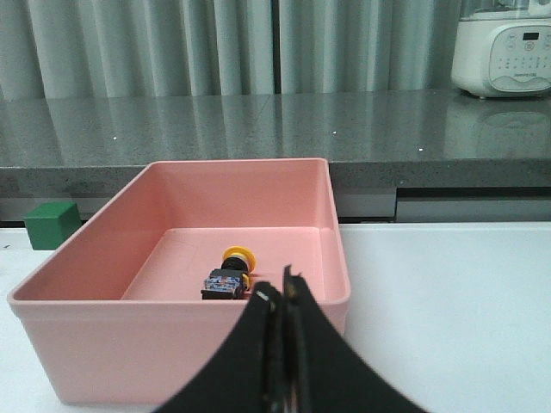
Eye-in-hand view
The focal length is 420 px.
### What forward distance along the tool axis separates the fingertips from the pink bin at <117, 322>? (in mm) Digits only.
146

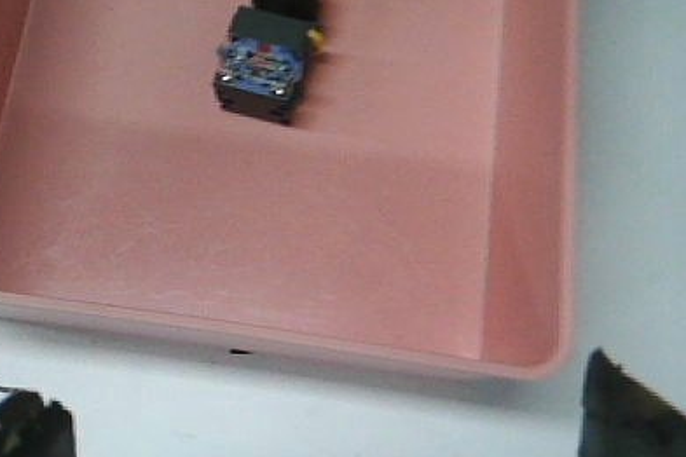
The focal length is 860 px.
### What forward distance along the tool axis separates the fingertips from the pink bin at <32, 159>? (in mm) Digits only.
264

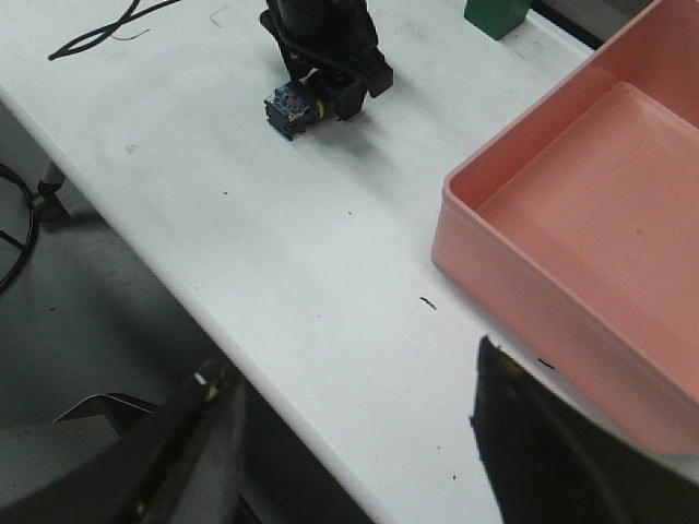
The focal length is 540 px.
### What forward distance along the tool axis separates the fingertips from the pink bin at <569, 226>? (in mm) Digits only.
344

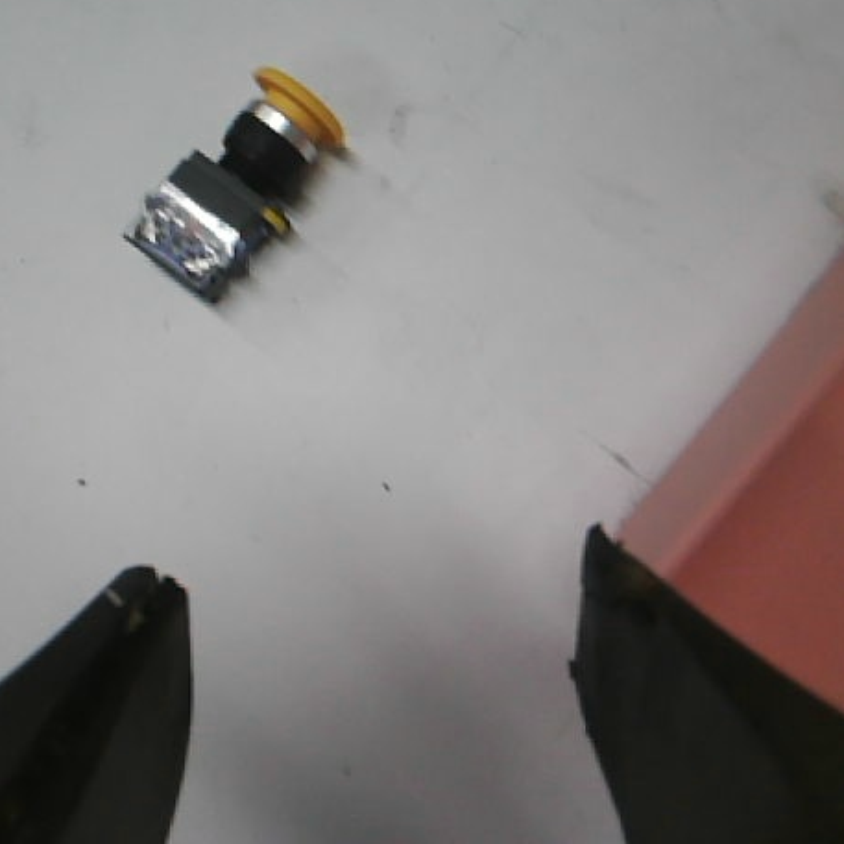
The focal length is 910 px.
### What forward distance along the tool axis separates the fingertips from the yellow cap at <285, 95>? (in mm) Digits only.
218

